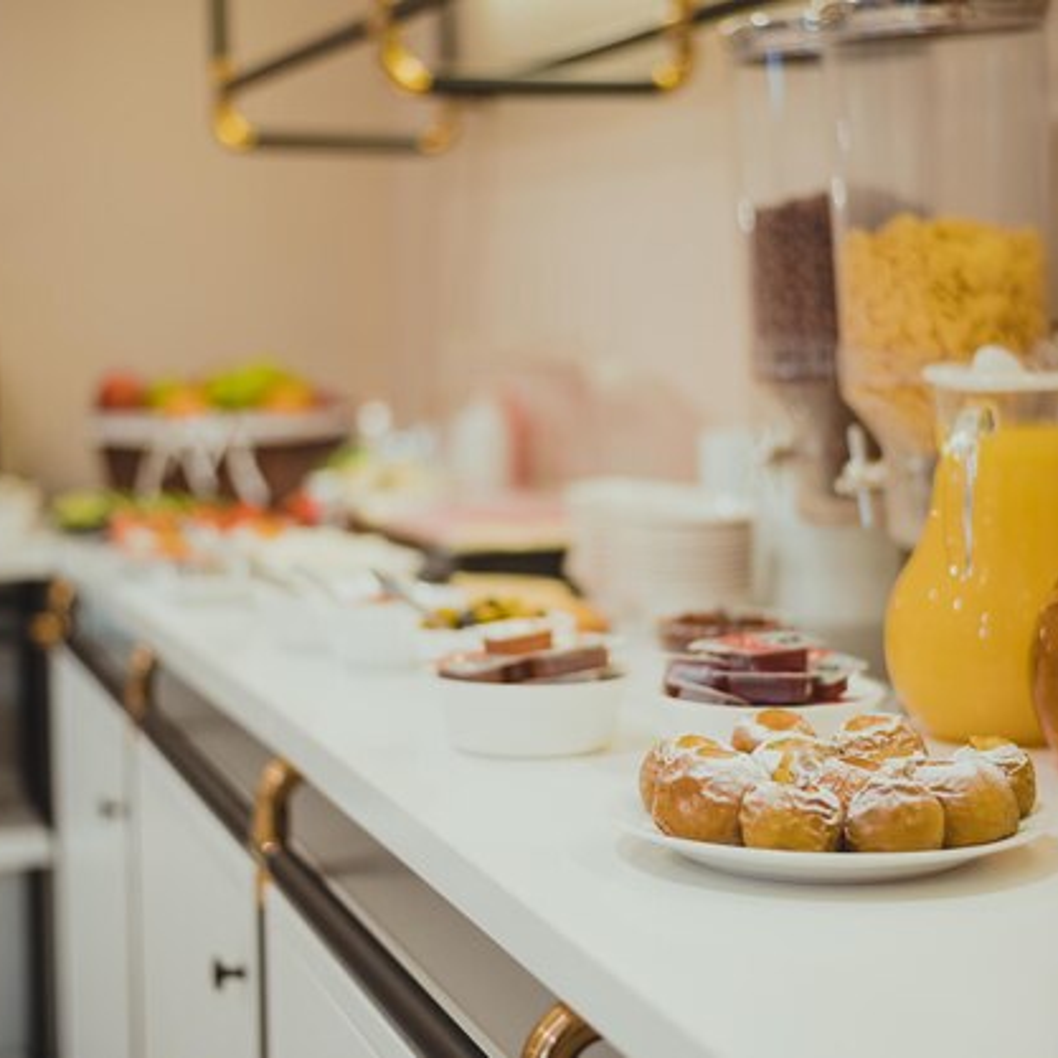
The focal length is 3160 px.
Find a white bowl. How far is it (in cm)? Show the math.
Position in the image: (731, 714)
Opposite edges: (653, 724), (884, 701)
Size in the image = √((884 − 653)² + (724 − 701)²) = 232 px
Physical size ≈ 15.2 cm
Distance from the camera = focal length × physical size ÷ size in the image = 3160 × 15.2 ÷ 232 = 207.0 cm
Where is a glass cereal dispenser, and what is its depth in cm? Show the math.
Position in the image: (800, 343)
Opposite edges: (764, 13), (830, 643)
Size in the image = √((830 − 764)² + (643 − 13)²) = 633 px
Physical size ≈ 50.1 cm
Distance from the camera = focal length × physical size ÷ size in the image = 3160 × 50.1 ÷ 633 = 250.1 cm
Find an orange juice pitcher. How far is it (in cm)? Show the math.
Position in the image: (983, 551)
Opposite edges: (957, 739), (1013, 359)
Size in the image = √((1013 − 957)² + (739 − 359)²) = 384 px
Physical size ≈ 26.1 cm
Distance from the camera = focal length × physical size ÷ size in the image = 3160 × 26.1 ÷ 384 = 214.8 cm
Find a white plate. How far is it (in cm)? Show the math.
Position in the image: (830, 863)
Opposite edges: (622, 828), (1044, 833)
Size in the image = √((1044 − 622)² + (833 − 828)²) = 422 px
Physical size ≈ 23.3 cm
Distance from the camera = focal length × physical size ÷ size in the image = 3160 × 23.3 ÷ 422 = 174.5 cm
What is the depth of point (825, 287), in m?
2.46
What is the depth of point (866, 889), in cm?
177.4
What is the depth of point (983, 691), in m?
2.12
